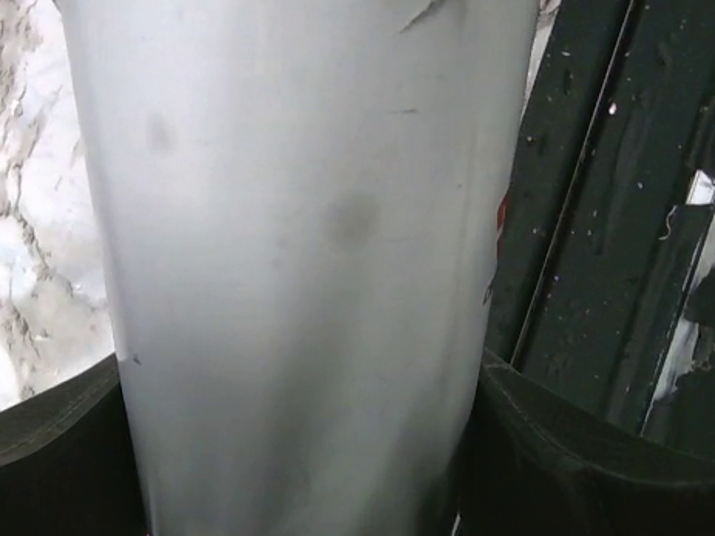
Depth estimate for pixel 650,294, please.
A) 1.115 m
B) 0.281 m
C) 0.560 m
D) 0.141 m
B
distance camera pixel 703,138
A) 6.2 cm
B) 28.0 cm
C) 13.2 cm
B
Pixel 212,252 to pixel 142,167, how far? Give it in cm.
1.4 cm
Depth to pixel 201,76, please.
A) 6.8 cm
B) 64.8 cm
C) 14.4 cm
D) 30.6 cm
A
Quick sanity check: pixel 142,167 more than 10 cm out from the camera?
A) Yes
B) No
B
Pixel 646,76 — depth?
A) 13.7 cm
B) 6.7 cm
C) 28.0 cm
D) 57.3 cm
C
